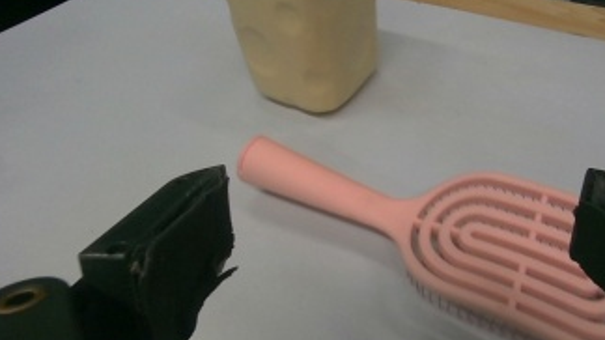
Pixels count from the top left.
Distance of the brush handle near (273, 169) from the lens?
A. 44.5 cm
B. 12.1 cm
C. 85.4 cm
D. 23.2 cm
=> D. 23.2 cm
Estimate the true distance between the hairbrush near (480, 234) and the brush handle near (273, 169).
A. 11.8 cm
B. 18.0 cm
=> A. 11.8 cm
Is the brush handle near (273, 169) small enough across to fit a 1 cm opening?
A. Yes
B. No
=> B. No
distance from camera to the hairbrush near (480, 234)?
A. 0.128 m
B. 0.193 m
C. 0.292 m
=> B. 0.193 m
